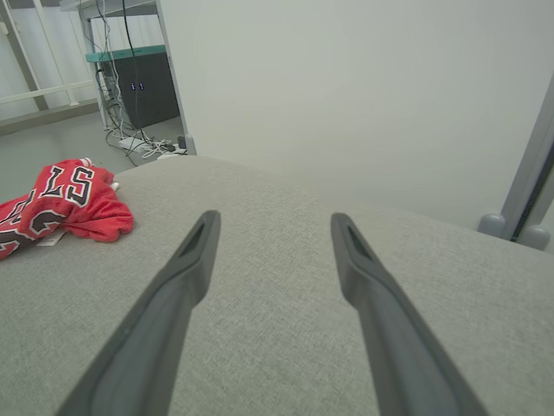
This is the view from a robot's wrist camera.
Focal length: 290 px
Between the spot at pixel 94,316 and the spot at pixel 424,66, what's the distance, in millimetres?
604 mm
What depth would a depth sensor at the camera report for the spot at pixel 318,227, in millimetres?
318 mm
Which has more distance from the camera: the spot at pixel 152,100 or the spot at pixel 94,316?
The spot at pixel 152,100
By how much does the camera's distance to the spot at pixel 184,27 exceed its distance to the spot at pixel 344,74, in millimetres?
237 mm
More than 1100 mm between the camera and the spot at pixel 424,66? Answer yes or no.
No
What is the true 3D distance from the spot at pixel 371,217 to the spot at pixel 184,27, in millimetres?
839 mm
How far away does the spot at pixel 371,217 sit from the point where this was shot, in millimetres?
339 mm
